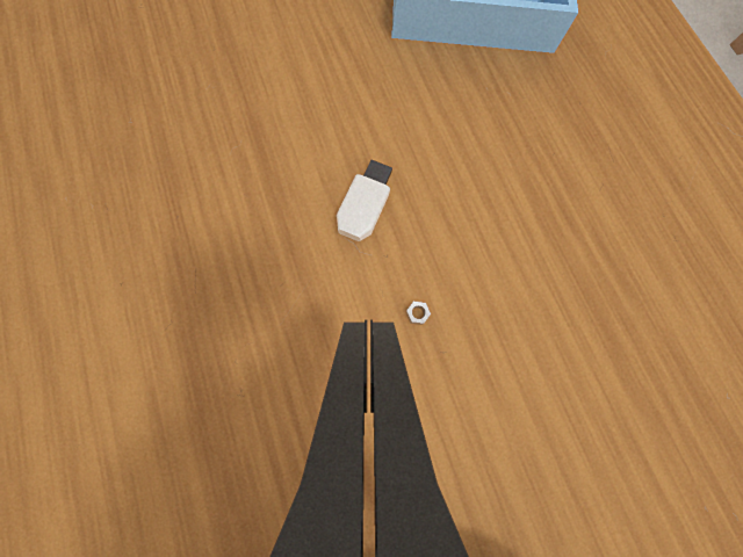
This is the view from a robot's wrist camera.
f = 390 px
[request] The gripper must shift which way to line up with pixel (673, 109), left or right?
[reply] With the gripper as reference, pixel (673, 109) sits to the right.
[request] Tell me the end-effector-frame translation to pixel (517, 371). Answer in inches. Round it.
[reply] The hand-frame displacement from the fingertips to pixel (517, 371) is 3 in to the right, 3 in down and 2 in forward.
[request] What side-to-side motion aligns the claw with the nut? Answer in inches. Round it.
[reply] The TCP must translate sideways to align with the nut, by 1 in to the right.
